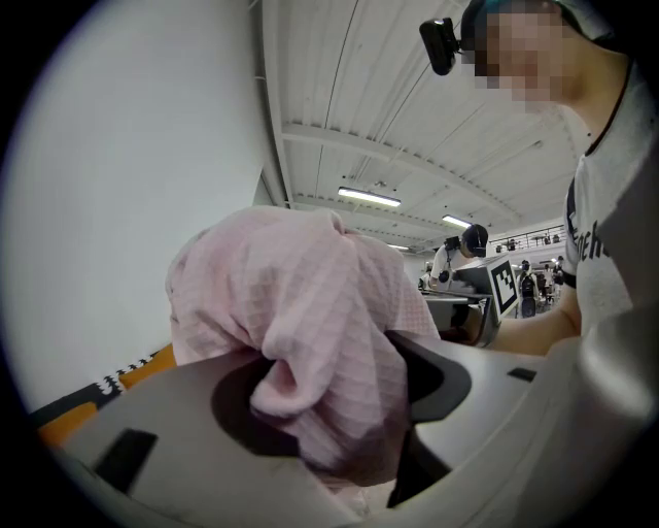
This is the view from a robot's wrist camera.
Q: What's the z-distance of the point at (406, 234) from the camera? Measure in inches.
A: Its depth is about 183.6 inches.
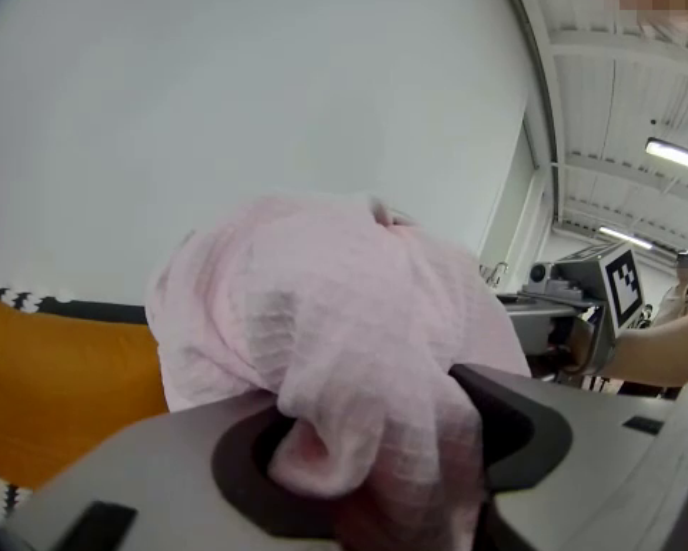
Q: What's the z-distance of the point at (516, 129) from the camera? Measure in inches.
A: Its depth is about 42.5 inches.
